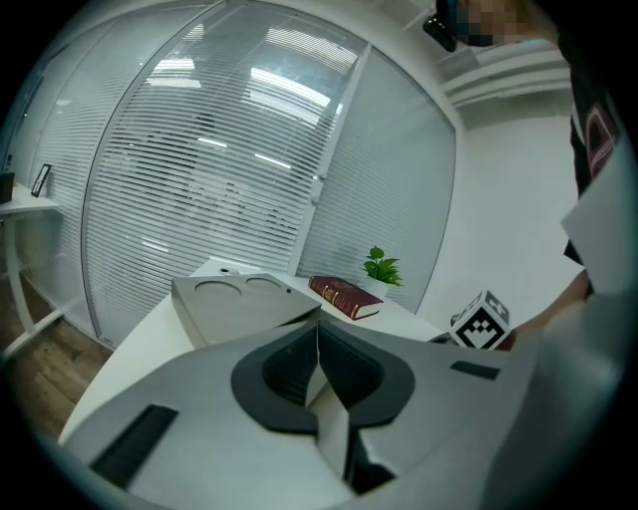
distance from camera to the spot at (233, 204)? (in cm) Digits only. 48.6
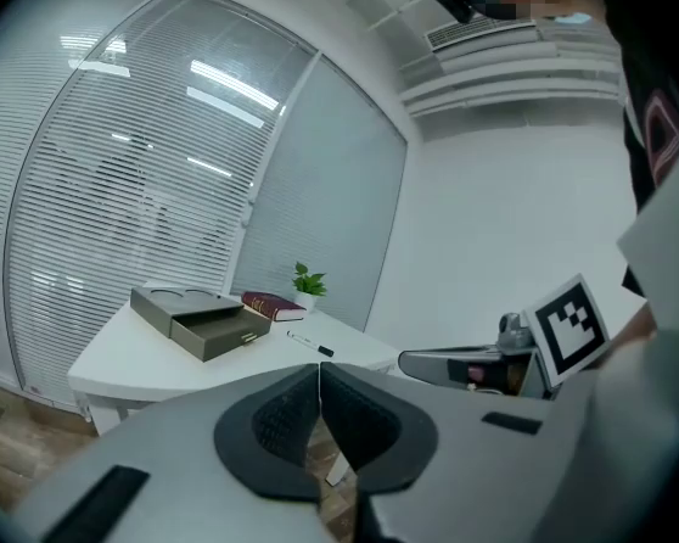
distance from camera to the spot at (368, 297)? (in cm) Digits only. 139.8
